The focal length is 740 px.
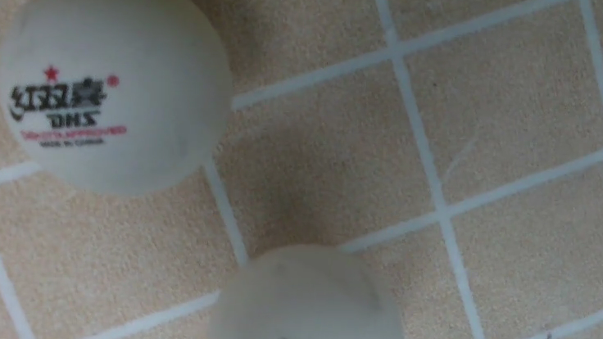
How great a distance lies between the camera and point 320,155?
167 mm

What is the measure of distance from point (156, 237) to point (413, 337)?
2.54 inches

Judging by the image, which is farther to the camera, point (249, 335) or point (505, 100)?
point (505, 100)

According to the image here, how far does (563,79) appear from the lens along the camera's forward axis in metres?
0.175

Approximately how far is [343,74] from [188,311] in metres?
0.063

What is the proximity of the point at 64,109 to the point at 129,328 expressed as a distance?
61 millimetres

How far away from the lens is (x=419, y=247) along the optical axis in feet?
0.567

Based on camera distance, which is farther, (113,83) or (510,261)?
(510,261)

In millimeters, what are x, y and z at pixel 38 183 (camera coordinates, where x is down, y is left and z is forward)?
(3, 54, 158)

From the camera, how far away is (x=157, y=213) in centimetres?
16.3

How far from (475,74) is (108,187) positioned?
0.087 meters

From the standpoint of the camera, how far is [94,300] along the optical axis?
0.162 m

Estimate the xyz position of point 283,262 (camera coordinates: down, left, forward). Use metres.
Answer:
(0.018, 0.003, 0.142)

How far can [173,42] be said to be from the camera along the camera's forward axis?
4.97 inches

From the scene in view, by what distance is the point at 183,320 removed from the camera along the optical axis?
0.165 meters

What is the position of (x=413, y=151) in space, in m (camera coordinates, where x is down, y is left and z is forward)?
(-0.004, -0.026, 0.170)

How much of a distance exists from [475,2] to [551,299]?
75 mm

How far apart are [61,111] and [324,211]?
66mm

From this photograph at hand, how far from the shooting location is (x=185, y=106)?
0.416 feet

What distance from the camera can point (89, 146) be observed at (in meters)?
0.124
